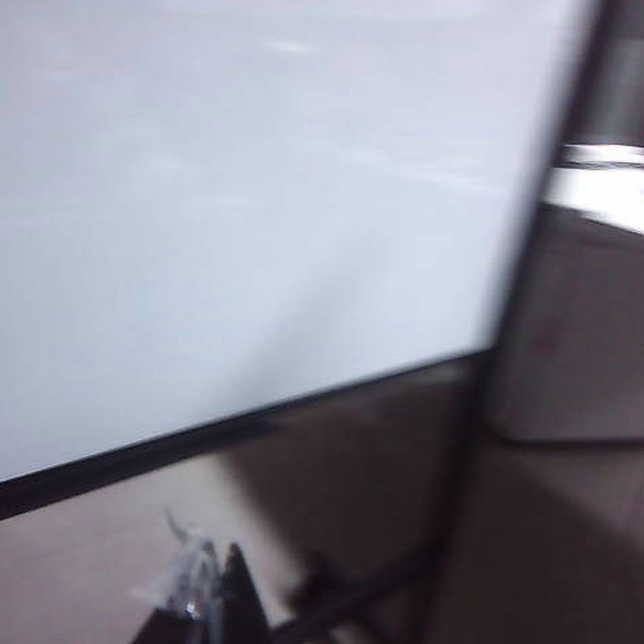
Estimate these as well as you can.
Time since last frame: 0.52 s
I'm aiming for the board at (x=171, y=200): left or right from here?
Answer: Left, judging by the image.
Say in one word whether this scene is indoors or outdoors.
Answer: Indoors
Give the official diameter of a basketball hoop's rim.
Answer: 18 inches (about 46 cm)
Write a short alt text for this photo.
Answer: A blurry, tilted view of a glossy white board with a black frame, with the tip of a gripper at the bottom.
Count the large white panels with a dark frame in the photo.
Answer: There is one large white panel with a dark frame.
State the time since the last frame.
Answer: 0.52 s
